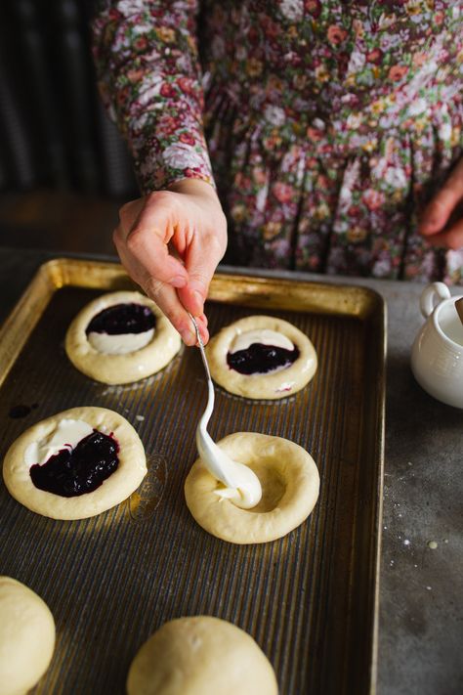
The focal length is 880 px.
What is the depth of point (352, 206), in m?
0.703
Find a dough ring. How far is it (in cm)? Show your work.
Location: (276, 490)
Opposite edges: (191, 513), (316, 468)
Apparent size = √((316 − 191)² + (513 − 468)²) = 133 px
True size ≈ 8.6 cm
Distance from the camera = focal length × true size / apparent size = 880 × 8.6 / 133 = 56.9 cm
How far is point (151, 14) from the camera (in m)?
0.656
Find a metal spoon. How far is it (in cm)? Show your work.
Location: (218, 457)
Opposite edges: (189, 313), (243, 508)
Apparent size = √((243 − 189)² + (508 − 313)²) = 202 px
True size ≈ 13.0 cm
Distance from the camera = focal length × true size / apparent size = 880 × 13.0 / 202 = 56.6 cm
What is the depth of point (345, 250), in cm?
73.2
